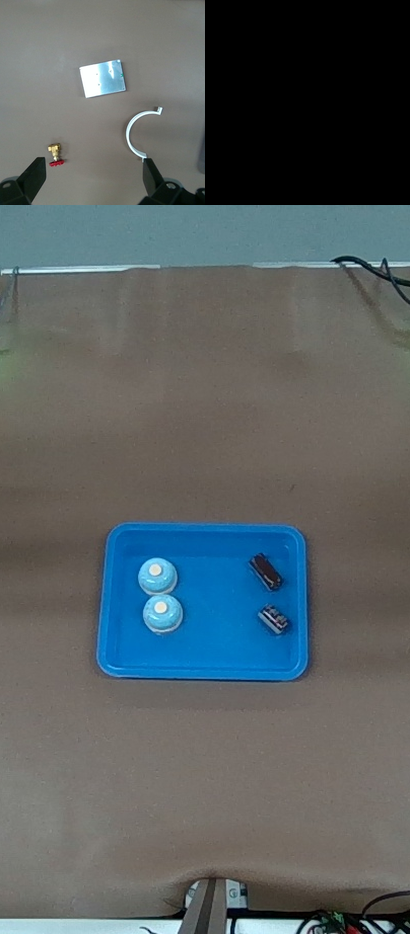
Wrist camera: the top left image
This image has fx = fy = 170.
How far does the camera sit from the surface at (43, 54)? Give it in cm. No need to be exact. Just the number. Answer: 56
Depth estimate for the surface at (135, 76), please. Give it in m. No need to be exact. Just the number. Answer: 0.56
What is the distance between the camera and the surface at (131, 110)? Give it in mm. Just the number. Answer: 570
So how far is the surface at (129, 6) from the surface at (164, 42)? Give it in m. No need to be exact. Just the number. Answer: 0.16
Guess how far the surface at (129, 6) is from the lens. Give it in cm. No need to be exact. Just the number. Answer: 53
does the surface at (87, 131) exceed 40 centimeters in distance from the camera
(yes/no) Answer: Yes
